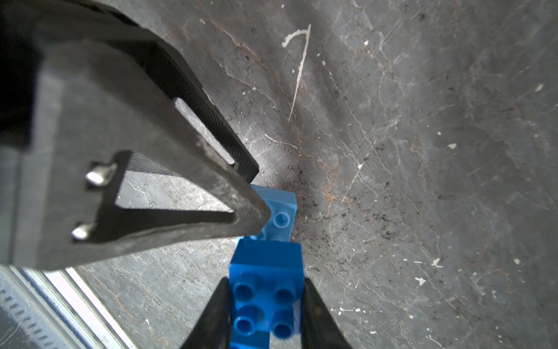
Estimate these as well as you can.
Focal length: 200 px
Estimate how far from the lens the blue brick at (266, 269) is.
8.2 cm

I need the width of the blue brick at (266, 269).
3.0 cm

